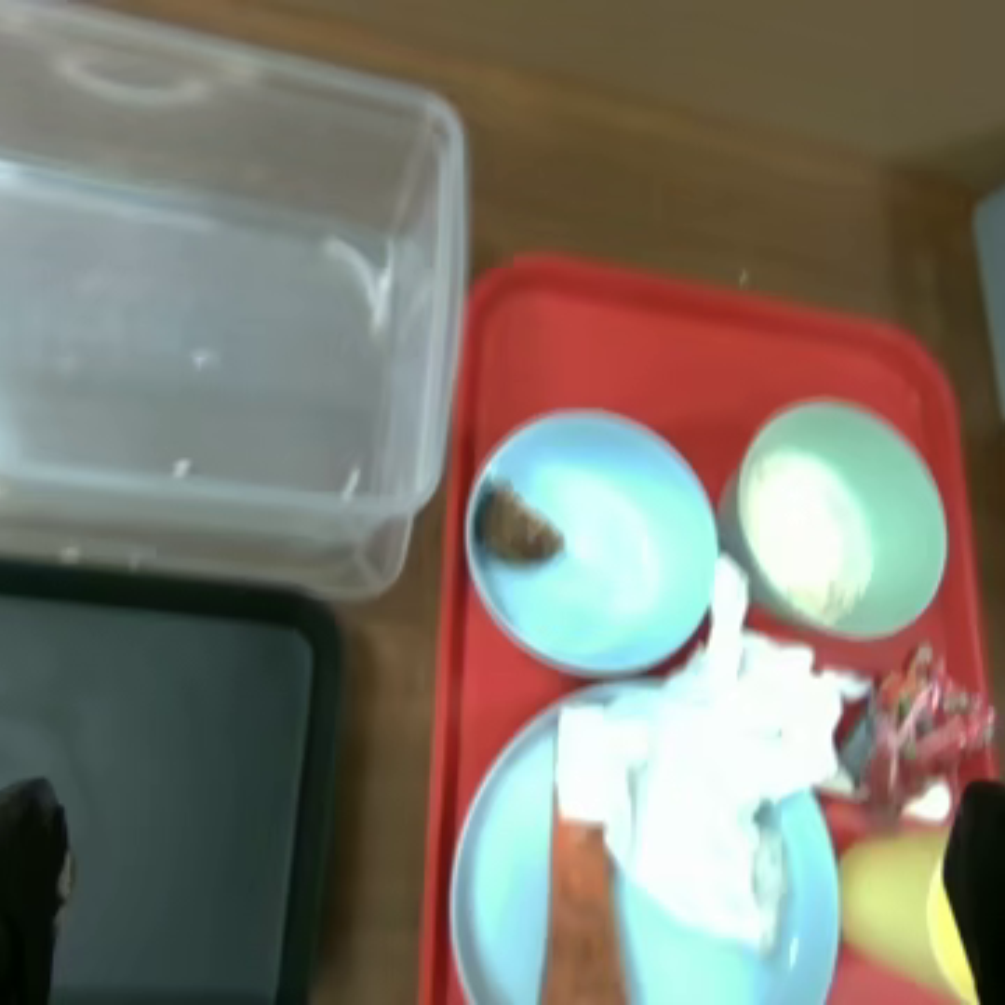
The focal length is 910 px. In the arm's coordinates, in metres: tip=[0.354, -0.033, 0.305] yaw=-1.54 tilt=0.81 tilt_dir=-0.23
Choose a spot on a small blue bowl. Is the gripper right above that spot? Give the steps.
Small blue bowl: at (598, 609)
Going straight down, the gripper lands at: (312, 807)
Error right in the picture ≈ 0.131 m
Error up in the picture ≈ 0.093 m
Picture right, in the arm's axes = (cos(yaw), sin(yaw)) = (cos(-1.54), sin(-1.54)) = (0.031, -1.000)
Picture up, in the arm's axes = (-sin(yaw), cos(yaw)) = (1.000, 0.031)
Move = error right * picture right + error up * picture up = 0.131 * (0.031, -1.000) + 0.093 * (1.000, 0.031) = (0.097, -0.128) m
Target = tip + move = (0.354, -0.033) + (0.097, -0.128) = (0.451, -0.161) m
Distance to move = sqrt(0.097^2 + (-0.128)^2) = 0.161 m
Lined up (within 0.02 m)? 0.161 >= 0.02, so no
